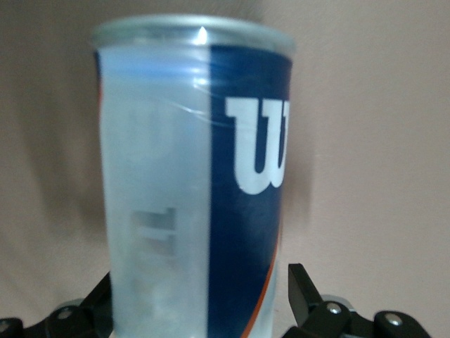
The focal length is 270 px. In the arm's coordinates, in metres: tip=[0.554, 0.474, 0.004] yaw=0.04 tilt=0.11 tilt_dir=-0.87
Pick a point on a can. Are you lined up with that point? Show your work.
Can: at (190, 176)
Where the gripper would land: (208, 269)
Gap right in the image ≈ -0.006 m
Gap up in the image ≈ 0.069 m
Image right, in the arm's axes = (cos(yaw), sin(yaw)) = (cos(0.04), sin(0.04)) = (0.999, 0.040)
Image up, in the arm's axes = (-sin(yaw), cos(yaw)) = (-0.040, 0.999)
Move = gap right * image right + gap up * image up = -0.006 * (0.999, 0.040) + 0.069 * (-0.040, 0.999) = (-0.009, 0.069) m
Target = tip + move = (0.554, 0.474) + (-0.009, 0.069) = (0.545, 0.543) m
Length of the move = sqrt((-0.009)^2 + 0.069^2) = 0.070 m
Lined up (within 0.02 m)? 0.070 >= 0.02, so no
